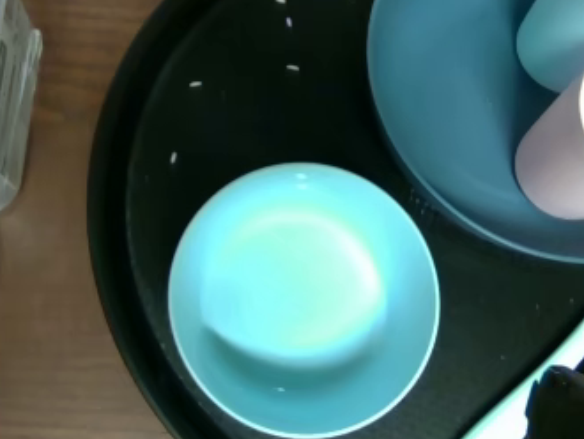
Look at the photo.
object width the light blue bowl @ (301, 269) ... 0.119 m
measured depth of the light blue bowl @ (301, 269) ... 0.298 m
